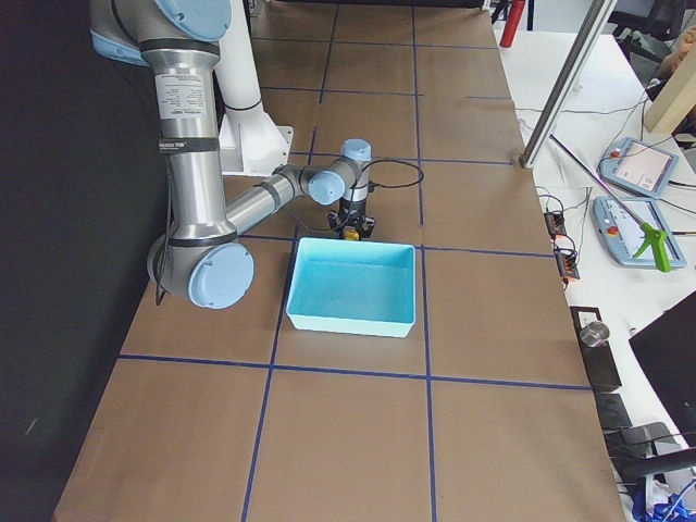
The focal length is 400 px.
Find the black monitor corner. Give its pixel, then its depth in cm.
(665, 348), 90.1 cm
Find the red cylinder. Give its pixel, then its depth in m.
(513, 19), 2.012 m
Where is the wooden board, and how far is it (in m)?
(679, 99), 1.592 m
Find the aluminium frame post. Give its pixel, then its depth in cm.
(597, 17), 101.8 cm
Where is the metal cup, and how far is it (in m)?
(595, 333), 1.093 m
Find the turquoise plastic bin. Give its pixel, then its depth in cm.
(358, 287), 114.9 cm
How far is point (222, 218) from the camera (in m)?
0.68
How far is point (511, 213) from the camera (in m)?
1.32
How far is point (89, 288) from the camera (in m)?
1.04
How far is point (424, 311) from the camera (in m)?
1.12
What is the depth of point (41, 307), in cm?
87.7
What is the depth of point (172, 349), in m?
1.05
